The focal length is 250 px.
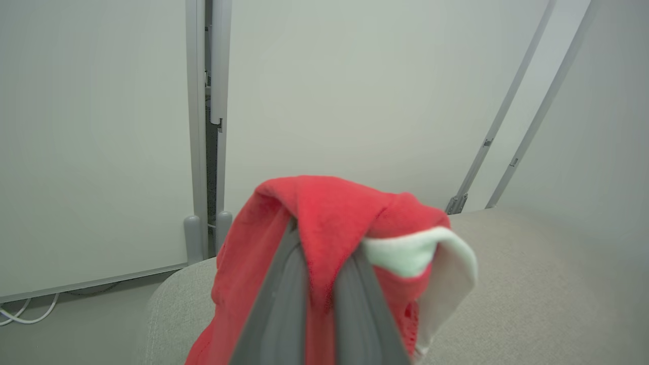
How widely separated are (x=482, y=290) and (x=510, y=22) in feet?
2.683

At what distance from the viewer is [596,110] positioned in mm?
716

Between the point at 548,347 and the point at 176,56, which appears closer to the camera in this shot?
the point at 548,347

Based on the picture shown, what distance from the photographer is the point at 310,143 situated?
26.73 inches

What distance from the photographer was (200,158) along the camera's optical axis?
22.63 inches

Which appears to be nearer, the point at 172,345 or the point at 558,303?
the point at 172,345

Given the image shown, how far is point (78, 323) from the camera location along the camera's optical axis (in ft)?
1.868

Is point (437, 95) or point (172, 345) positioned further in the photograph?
point (437, 95)

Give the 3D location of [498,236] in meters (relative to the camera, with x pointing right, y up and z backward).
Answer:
(0.428, -0.138, -0.593)

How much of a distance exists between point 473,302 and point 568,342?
0.146m

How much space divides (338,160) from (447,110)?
1.374 ft

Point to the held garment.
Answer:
[324,203]

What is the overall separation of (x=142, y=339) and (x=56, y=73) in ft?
1.465

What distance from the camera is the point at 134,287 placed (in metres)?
0.685

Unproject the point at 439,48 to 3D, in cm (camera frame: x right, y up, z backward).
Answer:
(32.9, 37.1, -68.8)

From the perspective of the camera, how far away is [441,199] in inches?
43.76

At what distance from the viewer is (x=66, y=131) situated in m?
0.432

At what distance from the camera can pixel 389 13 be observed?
578 mm
